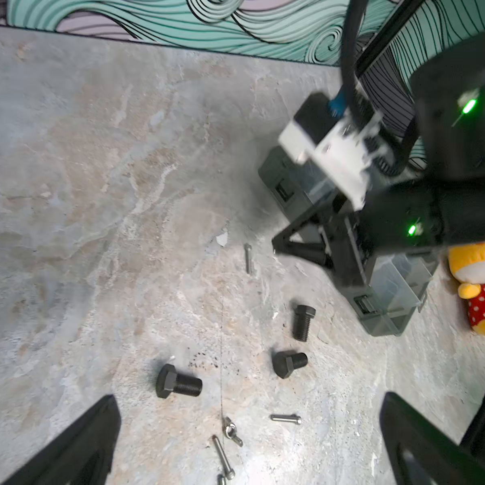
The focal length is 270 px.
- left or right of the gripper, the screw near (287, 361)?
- For the screw near (287, 361), it's right.
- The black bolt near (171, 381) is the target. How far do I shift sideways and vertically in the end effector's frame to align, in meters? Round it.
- Move 0.07 m to the left and 0.12 m down.
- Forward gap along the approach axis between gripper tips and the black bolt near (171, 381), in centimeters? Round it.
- Around 11 cm to go.
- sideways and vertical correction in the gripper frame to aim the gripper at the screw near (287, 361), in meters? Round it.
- In the gripper's frame, pointing the fingers straight at the screw near (287, 361) calls for a shift of 0.04 m to the right and 0.15 m down.
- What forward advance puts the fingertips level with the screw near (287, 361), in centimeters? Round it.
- 15 cm.
